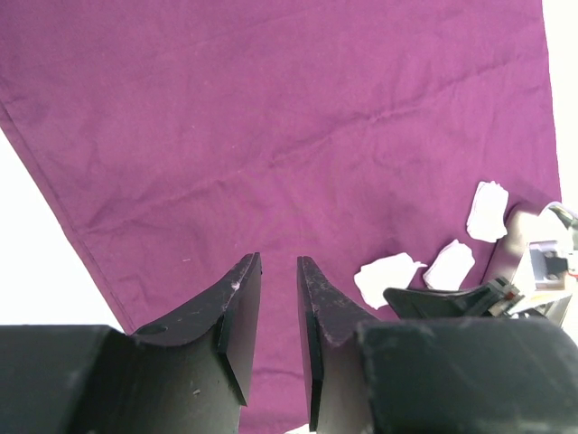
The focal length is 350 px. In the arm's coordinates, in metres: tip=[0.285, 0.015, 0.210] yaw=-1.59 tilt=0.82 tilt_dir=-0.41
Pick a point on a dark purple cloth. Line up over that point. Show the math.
Dark purple cloth: pixel (191, 135)
Where the gripper would land: (205, 211)
Offset right in the image ≈ -0.009 m
Offset up in the image ≈ 0.070 m
Image right, in the arm's axes = (cos(yaw), sin(yaw)) = (cos(-1.59), sin(-1.59)) = (-0.019, -1.000)
Image up, in the arm's axes = (-sin(yaw), cos(yaw)) = (1.000, -0.019)
Move = offset right * image right + offset up * image up = -0.009 * (-0.019, -1.000) + 0.070 * (1.000, -0.019) = (0.070, 0.008) m
Target = tip + move = (0.285, 0.015) + (0.070, 0.008) = (0.355, 0.023) m
Distance to move = sqrt(0.070^2 + 0.008^2) = 0.070 m
Lined up already (within 0.02 m)? 0.070 >= 0.02, so no
